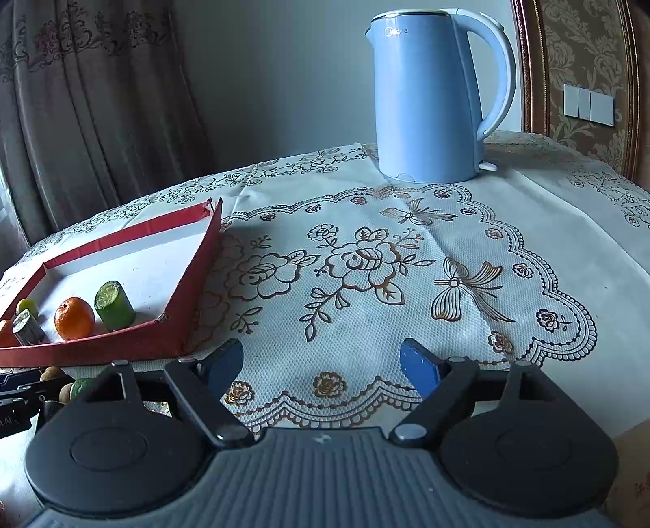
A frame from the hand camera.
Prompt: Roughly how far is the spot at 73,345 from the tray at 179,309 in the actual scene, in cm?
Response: 9.5 centimeters.

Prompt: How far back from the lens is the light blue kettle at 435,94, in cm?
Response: 29.6 centimeters.

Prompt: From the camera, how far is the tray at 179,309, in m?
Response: 0.192 meters.

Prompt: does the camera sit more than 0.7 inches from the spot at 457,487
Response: Yes.

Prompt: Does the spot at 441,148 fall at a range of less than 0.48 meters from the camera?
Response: Yes.

